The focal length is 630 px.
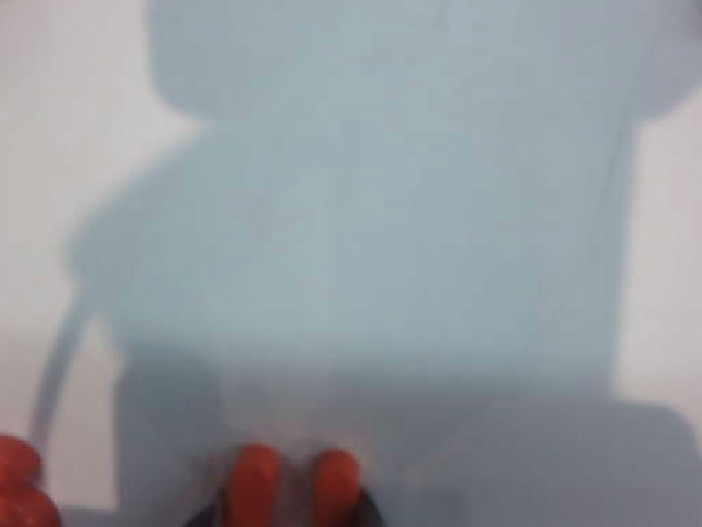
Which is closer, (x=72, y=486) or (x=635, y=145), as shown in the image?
(x=635, y=145)

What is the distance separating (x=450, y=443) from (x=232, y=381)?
0.035m

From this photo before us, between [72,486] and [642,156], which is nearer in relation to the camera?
[642,156]

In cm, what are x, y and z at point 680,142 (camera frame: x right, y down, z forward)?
(4.3, -1.6, 8.3)

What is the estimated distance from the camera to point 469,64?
0.085m

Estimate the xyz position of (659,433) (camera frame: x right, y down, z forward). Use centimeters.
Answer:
(4.4, 2.4, 9.0)

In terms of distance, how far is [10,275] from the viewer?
10.0cm

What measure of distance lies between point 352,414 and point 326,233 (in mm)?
28

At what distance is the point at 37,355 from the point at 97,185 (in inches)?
1.20

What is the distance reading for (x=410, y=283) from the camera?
0.300ft

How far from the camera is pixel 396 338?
3.67 inches

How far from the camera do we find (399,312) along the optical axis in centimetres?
9.2

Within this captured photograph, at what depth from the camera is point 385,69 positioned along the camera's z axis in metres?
0.086

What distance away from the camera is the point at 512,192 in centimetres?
8.7

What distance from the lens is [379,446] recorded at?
97 mm

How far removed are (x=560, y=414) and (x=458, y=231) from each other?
3.1 cm

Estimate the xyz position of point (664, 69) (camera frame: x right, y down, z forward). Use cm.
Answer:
(4.0, -2.5, 8.1)

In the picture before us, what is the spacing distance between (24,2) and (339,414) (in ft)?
0.252

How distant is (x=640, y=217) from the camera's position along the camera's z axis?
3.35 inches
